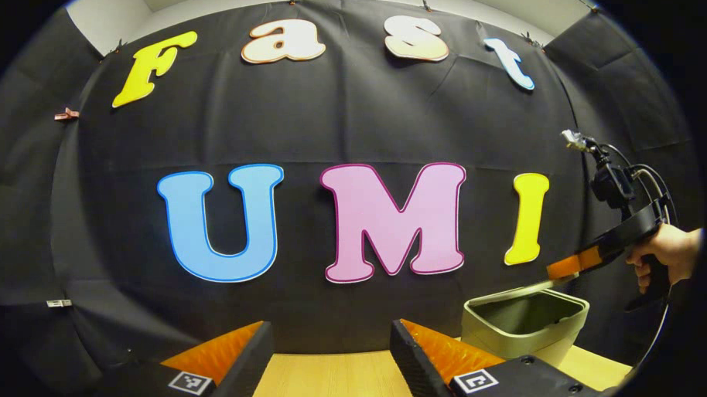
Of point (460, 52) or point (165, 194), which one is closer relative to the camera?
point (165, 194)

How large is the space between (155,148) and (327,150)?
46.9 centimetres

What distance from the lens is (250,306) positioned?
0.517 metres

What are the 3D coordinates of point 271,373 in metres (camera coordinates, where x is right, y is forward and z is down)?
(-0.207, 0.474, 0.530)

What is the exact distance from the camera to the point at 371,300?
55.2 cm

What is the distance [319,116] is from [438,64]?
0.409 meters

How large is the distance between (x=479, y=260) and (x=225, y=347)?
2.041ft

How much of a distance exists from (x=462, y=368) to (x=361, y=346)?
62.3cm

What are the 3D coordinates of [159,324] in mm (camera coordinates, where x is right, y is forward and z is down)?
(-558, 463, 412)

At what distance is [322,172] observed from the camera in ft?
1.787

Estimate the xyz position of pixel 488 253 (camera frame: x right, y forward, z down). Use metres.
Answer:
(0.360, 0.568, 0.156)

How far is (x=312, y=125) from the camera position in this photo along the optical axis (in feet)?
1.809

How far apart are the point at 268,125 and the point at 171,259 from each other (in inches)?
17.88

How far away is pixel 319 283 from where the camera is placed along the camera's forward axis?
535 mm

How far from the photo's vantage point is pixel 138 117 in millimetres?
487

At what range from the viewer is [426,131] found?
577mm

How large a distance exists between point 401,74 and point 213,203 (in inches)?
23.98

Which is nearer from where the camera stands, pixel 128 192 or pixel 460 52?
pixel 128 192

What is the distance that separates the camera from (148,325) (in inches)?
17.57

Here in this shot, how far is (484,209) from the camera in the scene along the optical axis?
1.891 feet
